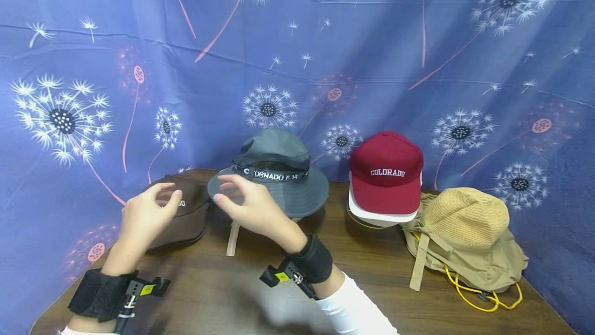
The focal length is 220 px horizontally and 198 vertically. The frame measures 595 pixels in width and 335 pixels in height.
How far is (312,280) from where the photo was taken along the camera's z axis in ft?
0.983

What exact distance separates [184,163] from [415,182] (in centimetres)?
76.8

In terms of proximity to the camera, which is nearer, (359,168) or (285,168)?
(285,168)

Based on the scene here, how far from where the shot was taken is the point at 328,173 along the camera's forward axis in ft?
2.792

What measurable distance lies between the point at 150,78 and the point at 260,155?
15.65 inches

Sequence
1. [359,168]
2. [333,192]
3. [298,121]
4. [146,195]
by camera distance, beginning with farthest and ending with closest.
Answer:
[333,192] > [298,121] > [359,168] > [146,195]

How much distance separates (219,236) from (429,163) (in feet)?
2.536

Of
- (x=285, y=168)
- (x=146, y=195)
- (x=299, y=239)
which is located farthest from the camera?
(x=285, y=168)

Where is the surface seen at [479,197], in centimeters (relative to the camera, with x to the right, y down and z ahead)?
(46.6, 8.2, 53.6)

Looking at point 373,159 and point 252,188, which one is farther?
point 373,159

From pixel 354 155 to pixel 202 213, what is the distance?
458 mm

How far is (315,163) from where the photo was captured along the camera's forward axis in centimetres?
81.1

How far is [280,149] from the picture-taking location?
48.2cm

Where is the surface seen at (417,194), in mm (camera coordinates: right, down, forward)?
(316, 73, 542)

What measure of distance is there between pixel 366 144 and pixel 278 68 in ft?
1.126

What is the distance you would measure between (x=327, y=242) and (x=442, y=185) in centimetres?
58.7

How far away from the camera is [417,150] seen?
1.770 feet

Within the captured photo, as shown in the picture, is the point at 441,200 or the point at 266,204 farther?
the point at 441,200

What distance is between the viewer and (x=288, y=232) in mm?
303

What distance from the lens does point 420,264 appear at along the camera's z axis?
530 millimetres

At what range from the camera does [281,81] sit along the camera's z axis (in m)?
0.639

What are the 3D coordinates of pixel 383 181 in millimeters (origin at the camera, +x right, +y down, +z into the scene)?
(227, 37, 538)

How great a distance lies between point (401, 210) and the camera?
1.728ft
